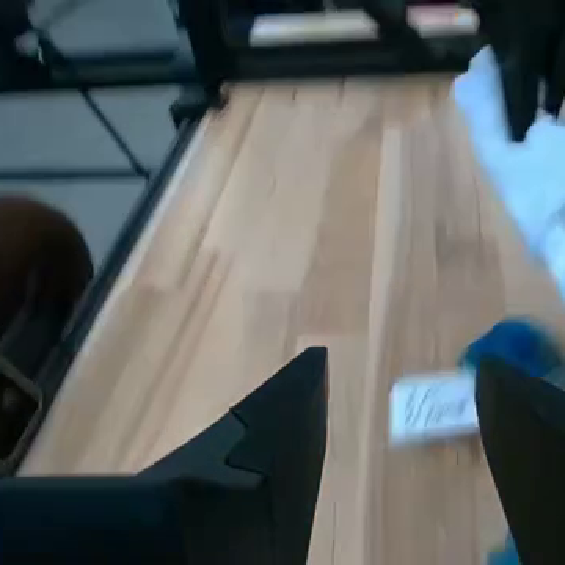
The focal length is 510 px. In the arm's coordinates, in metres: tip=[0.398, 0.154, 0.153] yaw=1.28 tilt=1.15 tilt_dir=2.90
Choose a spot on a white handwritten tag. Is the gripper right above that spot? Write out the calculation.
White handwritten tag: at (433, 408)
Where the gripper would land: below the picture
Gap right in the picture ≈ 0.012 m
Gap up in the picture ≈ 0.078 m
Picture right, in the arm's axes = (cos(yaw), sin(yaw)) = (cos(1.28), sin(1.28)) = (0.287, 0.958)
Picture up, in the arm's axes = (-sin(yaw), cos(yaw)) = (-0.958, 0.287)
Move = gap right · picture right + gap up · picture up = 0.012 · (0.287, 0.958) + 0.078 · (-0.958, 0.287) = (-0.071, 0.034) m
New position = tip + move = (0.398, 0.154) + (-0.071, 0.034) = (0.327, 0.188) m
Length of the move = √((-0.071)² + 0.034²) = 0.079 m
Lined up (within 0.02 m)? 0.079 ≥ 0.02, so no
